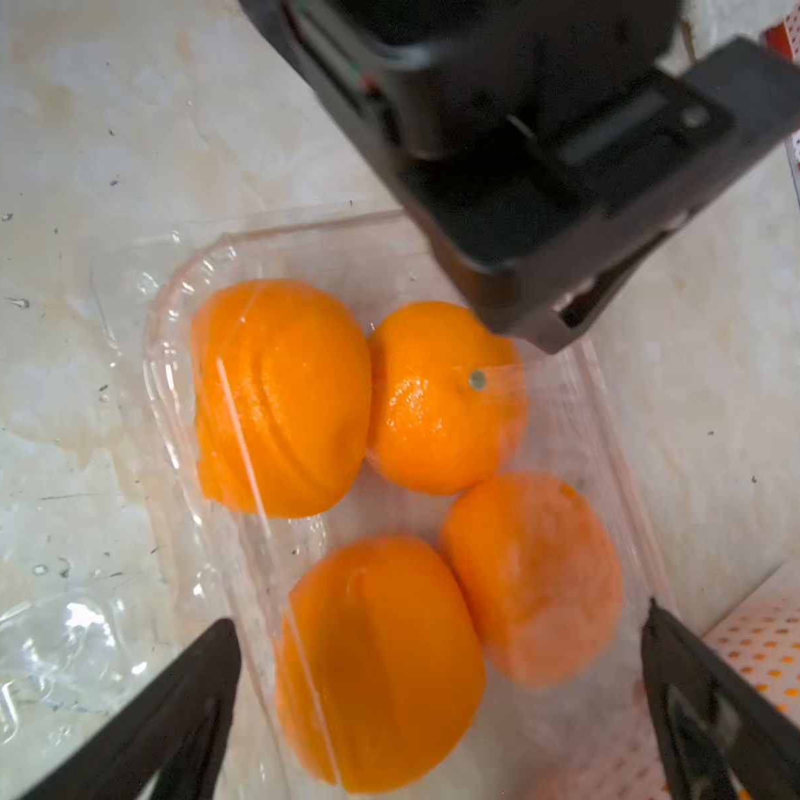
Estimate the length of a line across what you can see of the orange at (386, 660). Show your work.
True size ~ 6.7 cm
Opposite edges: (276, 699), (473, 631)
Size in pixels = sqrt((473 - 276)**2 + (699 - 631)**2) = 208 px
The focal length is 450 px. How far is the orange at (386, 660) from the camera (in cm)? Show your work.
Depth = focal length * true size / size in pixels = 450 * 6.7 / 208 = 14.5 cm
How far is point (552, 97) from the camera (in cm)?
6.6
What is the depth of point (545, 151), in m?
0.070
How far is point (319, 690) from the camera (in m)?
0.139
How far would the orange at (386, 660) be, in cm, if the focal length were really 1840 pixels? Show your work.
Depth = focal length * true size / size in pixels = 1840 * 6.7 / 208 = 59.3 cm
